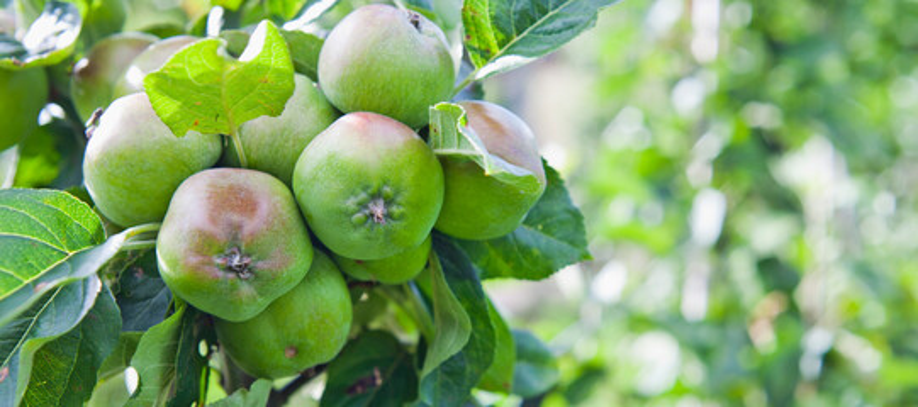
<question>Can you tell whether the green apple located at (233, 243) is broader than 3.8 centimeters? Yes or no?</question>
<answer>yes</answer>
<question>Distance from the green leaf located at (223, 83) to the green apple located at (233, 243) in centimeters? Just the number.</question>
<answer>6.5</answer>
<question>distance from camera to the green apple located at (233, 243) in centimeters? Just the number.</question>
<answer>48.0</answer>
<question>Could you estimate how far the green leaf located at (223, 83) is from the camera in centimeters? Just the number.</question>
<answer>48.7</answer>
